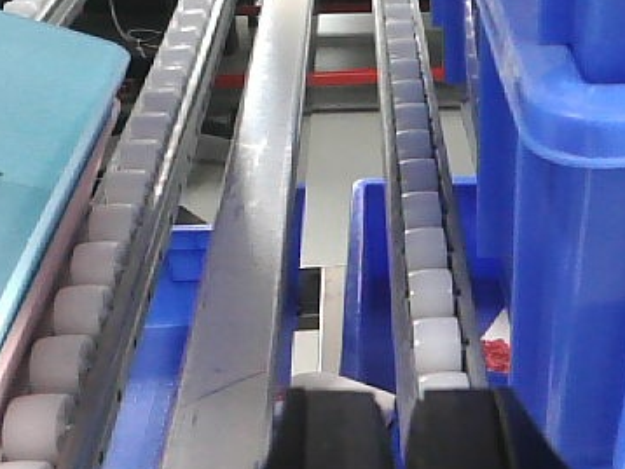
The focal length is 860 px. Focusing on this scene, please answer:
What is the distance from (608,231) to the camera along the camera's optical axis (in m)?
0.24

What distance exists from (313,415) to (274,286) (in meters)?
0.31

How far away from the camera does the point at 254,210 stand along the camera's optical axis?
1.555ft

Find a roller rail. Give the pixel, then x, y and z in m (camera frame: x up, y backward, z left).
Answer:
(421,225), at (0.005, -0.466, -0.059)

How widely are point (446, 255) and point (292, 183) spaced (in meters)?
0.10

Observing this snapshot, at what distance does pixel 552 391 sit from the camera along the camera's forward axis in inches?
11.37

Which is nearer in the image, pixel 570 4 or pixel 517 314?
pixel 570 4

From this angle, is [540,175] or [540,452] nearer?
[540,452]

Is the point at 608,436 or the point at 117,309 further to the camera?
the point at 117,309

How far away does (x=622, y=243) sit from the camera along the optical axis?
247 mm

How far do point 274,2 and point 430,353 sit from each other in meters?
0.43

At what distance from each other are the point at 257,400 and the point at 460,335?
0.10 meters

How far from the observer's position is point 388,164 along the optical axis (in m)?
0.53

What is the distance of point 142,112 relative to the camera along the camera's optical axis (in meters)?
0.57

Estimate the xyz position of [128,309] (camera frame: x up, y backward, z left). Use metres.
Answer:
(-0.036, -0.430, 0.087)

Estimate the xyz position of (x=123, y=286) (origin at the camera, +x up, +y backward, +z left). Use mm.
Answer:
(-25, -432, 91)

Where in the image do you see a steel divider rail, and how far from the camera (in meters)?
(260, 244), 0.444 meters

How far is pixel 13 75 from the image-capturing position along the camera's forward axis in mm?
470

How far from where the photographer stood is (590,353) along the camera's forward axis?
10.75 inches
